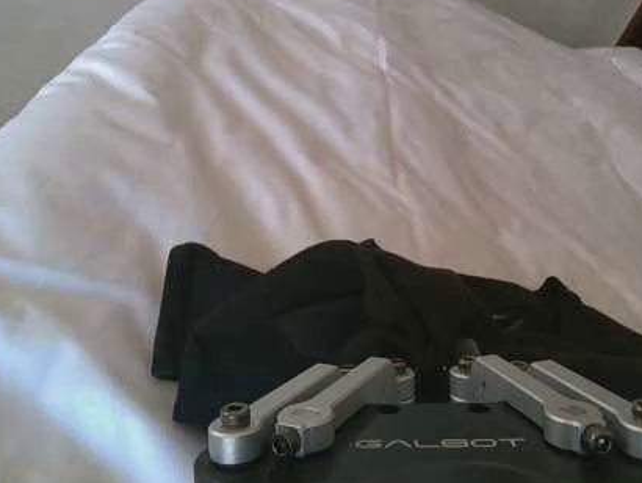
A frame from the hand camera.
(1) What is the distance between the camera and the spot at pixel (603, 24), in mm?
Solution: 3498 mm
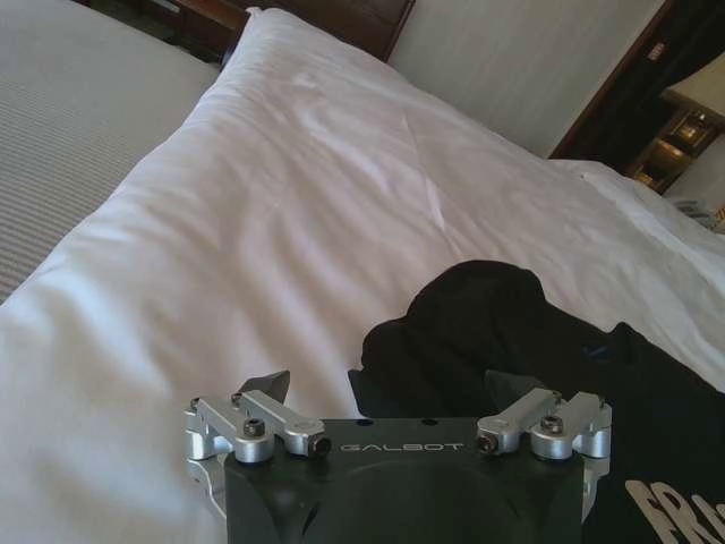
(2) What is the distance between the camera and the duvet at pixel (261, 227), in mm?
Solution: 348 mm
